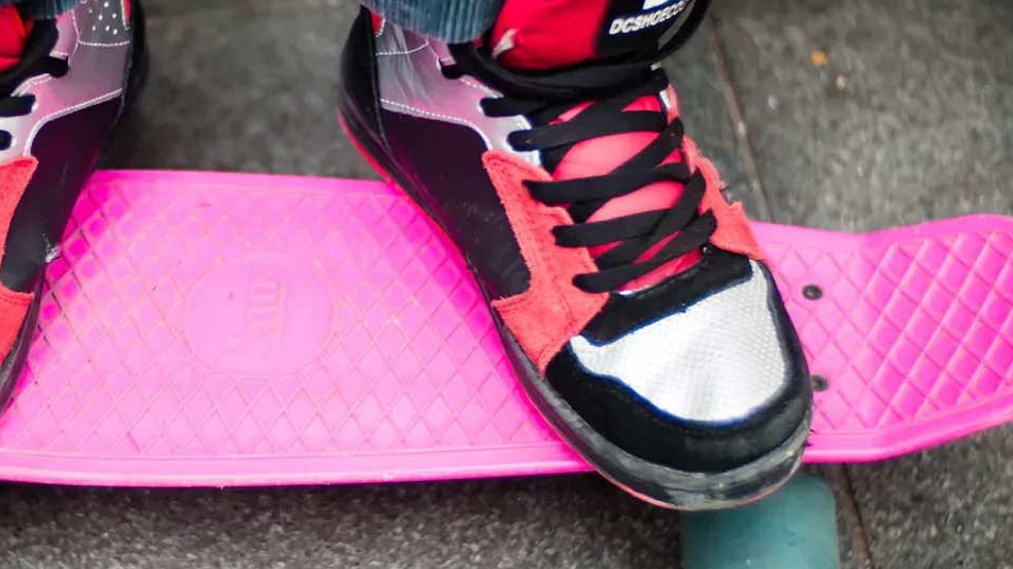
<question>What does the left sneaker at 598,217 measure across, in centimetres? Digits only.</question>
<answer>9.4</answer>
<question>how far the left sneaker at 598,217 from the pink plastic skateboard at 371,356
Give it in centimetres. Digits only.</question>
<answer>10.2</answer>
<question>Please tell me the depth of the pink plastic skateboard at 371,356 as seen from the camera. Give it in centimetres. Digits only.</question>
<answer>59.1</answer>
